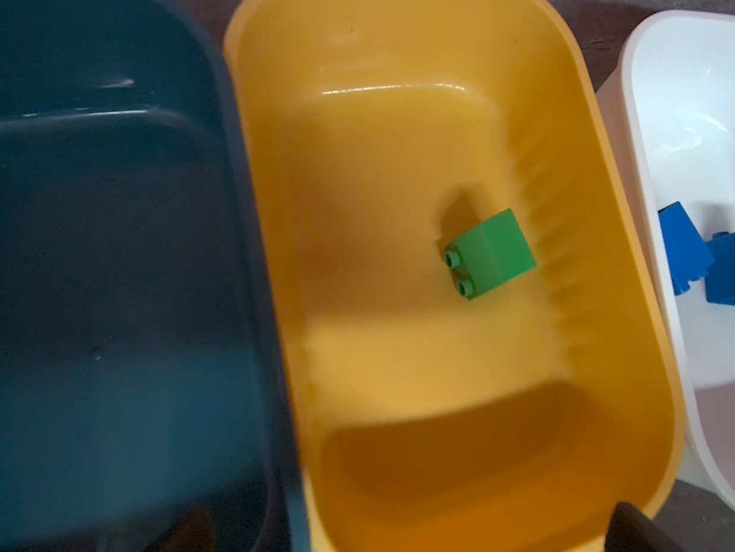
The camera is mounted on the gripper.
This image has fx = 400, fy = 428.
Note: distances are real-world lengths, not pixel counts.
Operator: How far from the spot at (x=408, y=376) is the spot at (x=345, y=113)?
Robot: 14.2 cm.
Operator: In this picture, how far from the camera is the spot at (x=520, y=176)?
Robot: 23.7 cm.
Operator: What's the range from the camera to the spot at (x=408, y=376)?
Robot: 20.9 cm.
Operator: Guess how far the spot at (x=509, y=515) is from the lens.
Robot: 17.2 cm.
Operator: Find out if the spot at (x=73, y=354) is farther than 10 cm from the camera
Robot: Yes.
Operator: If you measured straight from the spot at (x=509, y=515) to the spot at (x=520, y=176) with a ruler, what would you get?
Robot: 17.3 cm.
